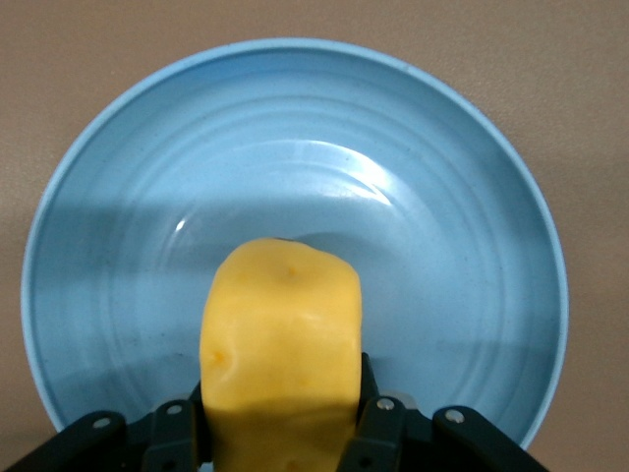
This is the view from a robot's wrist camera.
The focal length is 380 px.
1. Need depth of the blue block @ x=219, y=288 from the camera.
There isn't a blue block in this view.
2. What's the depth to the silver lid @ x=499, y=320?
This photo doesn't show any silver lid.
3. Could you check if the plate @ x=442, y=197 is closer to the camera than 35cm?
yes
4. Distance of the point at x=429, y=60 from the lens?
The depth is 14.6cm.
